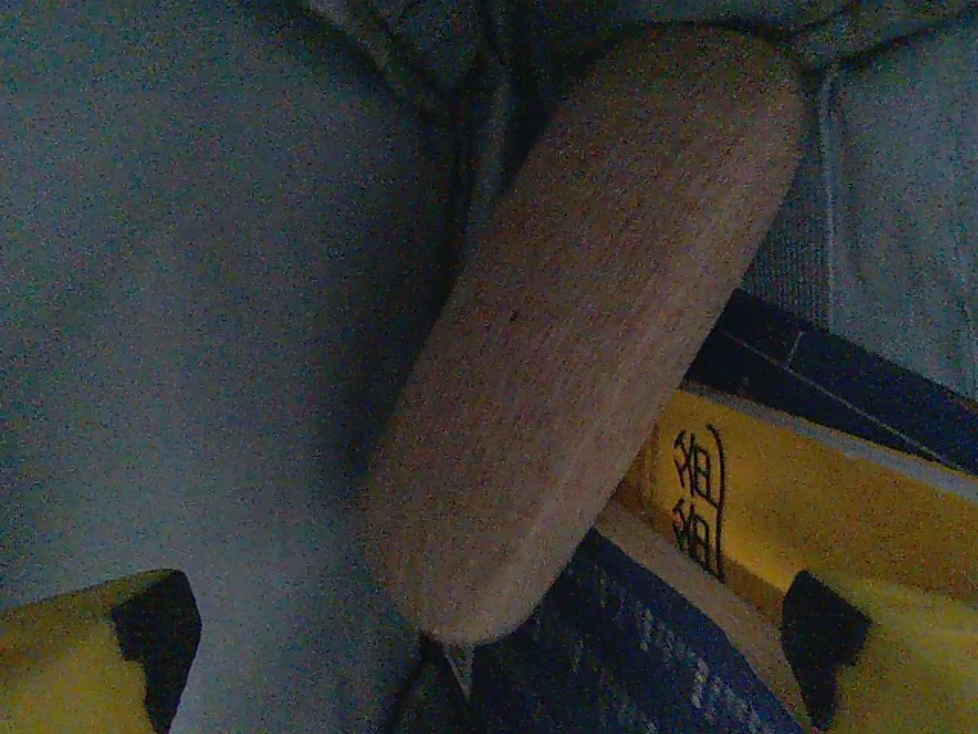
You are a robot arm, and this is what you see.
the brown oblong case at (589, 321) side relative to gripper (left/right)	right
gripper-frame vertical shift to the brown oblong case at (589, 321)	3.6cm up
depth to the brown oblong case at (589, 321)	10.2cm
